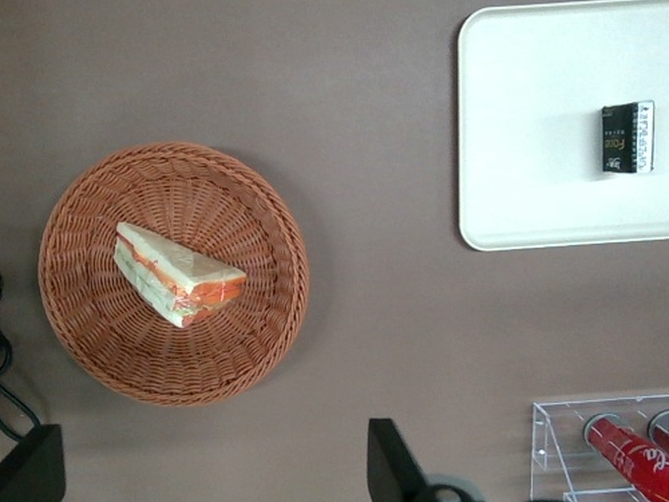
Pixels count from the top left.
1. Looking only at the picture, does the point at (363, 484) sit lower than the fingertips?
yes
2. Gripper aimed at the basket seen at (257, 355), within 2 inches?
no
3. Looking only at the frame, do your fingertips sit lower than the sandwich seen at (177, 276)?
yes
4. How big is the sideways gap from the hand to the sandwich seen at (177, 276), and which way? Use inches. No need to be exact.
left: 4 inches
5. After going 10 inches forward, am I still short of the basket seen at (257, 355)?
yes
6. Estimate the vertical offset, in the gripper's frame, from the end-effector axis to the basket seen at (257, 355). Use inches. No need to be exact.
down: 5 inches
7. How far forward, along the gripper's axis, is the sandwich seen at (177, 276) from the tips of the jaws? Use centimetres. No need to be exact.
34 centimetres
